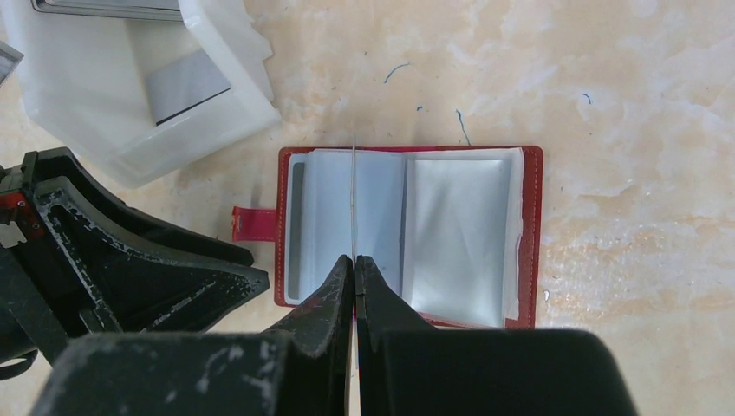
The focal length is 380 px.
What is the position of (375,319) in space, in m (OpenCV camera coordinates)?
(0.002, 0.024, 0.083)

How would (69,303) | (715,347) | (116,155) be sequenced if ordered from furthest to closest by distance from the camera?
(116,155) > (715,347) > (69,303)

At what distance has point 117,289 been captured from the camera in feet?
0.56

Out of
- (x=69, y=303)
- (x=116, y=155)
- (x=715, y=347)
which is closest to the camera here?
(x=69, y=303)

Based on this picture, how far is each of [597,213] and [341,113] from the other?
15.9cm

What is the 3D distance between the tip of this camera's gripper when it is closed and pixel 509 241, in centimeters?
9.4

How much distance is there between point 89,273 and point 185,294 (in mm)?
49

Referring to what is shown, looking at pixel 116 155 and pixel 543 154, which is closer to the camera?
pixel 543 154

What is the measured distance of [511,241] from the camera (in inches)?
7.86

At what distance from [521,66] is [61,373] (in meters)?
0.23

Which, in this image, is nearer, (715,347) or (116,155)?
(715,347)

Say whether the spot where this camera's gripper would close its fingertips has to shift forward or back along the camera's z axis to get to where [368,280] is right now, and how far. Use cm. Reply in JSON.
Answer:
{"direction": "back", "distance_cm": 3.6}

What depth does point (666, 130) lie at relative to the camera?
0.19m

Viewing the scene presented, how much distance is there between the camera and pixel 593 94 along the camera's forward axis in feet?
0.66

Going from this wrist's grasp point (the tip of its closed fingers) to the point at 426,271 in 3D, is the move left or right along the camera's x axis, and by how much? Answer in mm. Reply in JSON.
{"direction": "right", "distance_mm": 38}

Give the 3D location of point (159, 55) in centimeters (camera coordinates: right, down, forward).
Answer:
(-15.4, -11.5, 27.5)

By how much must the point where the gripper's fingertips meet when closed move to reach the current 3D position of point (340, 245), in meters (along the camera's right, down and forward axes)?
(-0.012, 0.000, 0.069)

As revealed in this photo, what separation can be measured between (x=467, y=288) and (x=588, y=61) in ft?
0.46

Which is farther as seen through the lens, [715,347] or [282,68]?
[282,68]

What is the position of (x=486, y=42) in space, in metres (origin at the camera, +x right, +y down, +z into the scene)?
(0.068, -0.097, 0.214)

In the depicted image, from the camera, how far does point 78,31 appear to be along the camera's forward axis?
240mm

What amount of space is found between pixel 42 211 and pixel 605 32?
272 millimetres

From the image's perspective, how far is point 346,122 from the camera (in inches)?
9.35

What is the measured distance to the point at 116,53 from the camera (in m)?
0.27

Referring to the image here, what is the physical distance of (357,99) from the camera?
0.23 meters

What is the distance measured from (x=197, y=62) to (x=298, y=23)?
8.1 centimetres

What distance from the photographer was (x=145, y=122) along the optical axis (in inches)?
10.52
